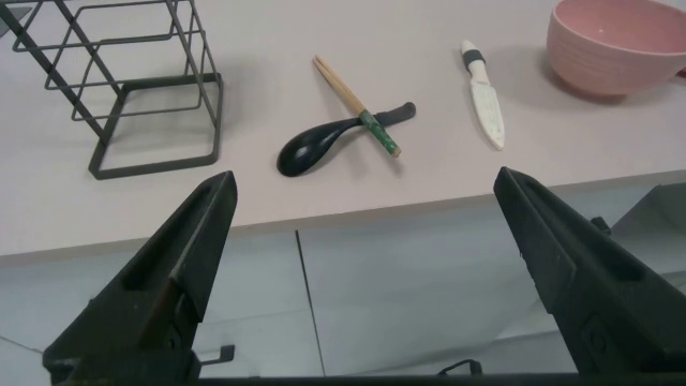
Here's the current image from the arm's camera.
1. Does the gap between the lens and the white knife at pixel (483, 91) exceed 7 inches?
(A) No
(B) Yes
(B)
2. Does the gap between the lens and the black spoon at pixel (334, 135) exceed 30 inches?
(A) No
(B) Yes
(A)
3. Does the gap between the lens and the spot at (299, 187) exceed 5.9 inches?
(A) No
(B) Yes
(B)
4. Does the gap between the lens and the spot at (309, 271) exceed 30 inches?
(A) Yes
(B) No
(B)
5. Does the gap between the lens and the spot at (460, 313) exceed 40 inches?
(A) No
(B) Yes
(A)
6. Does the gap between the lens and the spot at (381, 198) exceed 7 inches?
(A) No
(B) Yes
(B)
